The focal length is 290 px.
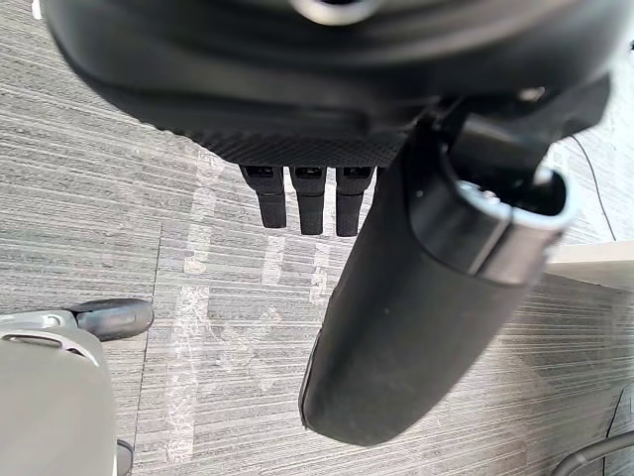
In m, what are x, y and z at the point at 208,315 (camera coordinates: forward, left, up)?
(0.595, 0.245, -0.130)

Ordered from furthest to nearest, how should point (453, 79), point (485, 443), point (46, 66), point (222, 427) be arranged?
1. point (485, 443)
2. point (222, 427)
3. point (46, 66)
4. point (453, 79)

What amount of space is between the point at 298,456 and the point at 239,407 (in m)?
0.191

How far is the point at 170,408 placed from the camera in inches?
21.87

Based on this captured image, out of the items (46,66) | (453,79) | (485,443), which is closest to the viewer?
(453,79)

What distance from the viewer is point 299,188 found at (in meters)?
0.141

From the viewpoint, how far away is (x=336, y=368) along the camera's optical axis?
7.4 centimetres

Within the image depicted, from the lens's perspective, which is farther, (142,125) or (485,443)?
(485,443)

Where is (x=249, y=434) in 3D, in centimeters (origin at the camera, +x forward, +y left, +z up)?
(62.2, 17.1, -38.6)

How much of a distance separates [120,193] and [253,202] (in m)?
0.236

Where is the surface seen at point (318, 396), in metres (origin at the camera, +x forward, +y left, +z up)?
(0.081, 0.003, -0.040)

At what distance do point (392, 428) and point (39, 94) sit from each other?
67.5 centimetres

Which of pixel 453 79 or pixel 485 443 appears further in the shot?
pixel 485 443

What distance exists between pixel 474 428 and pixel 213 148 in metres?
1.176

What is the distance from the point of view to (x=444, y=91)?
1.80 inches

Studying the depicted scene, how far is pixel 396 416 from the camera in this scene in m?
0.075

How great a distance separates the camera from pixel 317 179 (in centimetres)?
13.2

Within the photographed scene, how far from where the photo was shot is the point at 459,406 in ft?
3.046

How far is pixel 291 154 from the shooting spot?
0.260ft

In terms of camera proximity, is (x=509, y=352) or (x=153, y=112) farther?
(x=509, y=352)

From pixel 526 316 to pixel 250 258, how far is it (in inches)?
42.01

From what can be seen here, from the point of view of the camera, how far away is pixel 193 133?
60 millimetres

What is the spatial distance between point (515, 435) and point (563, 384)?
0.358m
